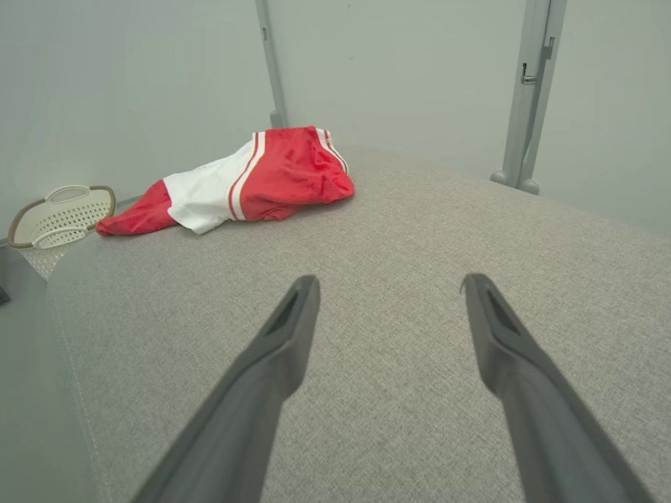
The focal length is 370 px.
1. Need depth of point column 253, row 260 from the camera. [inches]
Roughly 13.4 inches
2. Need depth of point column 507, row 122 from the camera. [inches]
Roughly 23.9 inches
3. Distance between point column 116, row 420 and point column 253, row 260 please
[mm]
Roughly 152 millimetres
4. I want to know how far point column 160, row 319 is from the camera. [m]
Roughly 0.309 metres
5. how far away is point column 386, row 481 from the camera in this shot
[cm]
Roughly 17.1 centimetres
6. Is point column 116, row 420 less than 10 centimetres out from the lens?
No
